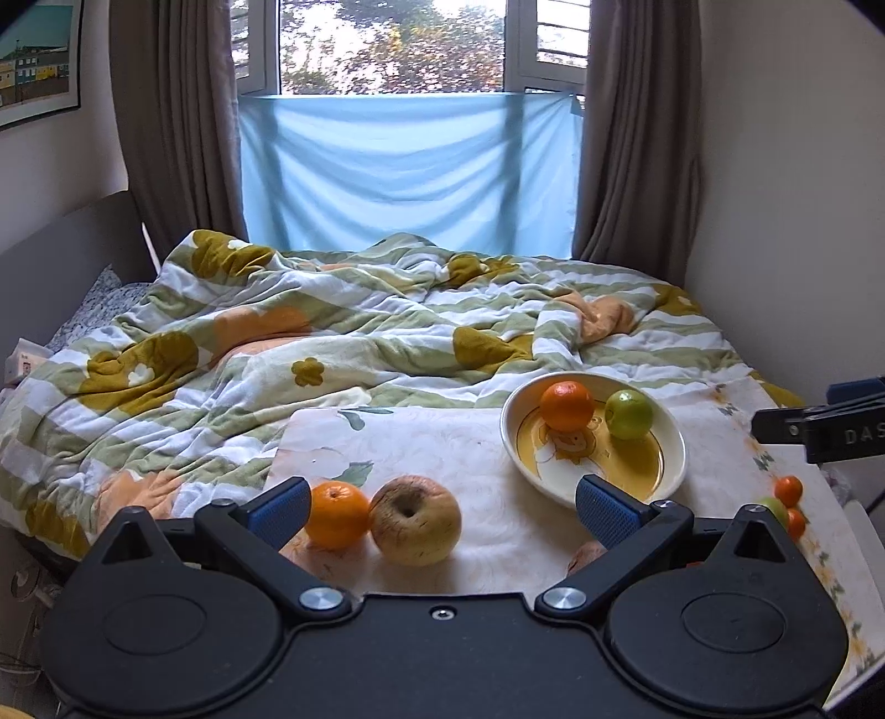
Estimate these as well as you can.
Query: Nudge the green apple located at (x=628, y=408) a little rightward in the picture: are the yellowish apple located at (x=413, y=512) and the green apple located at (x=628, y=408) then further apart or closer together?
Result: further apart
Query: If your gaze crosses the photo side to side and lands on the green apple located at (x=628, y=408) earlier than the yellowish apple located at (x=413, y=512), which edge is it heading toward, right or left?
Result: left
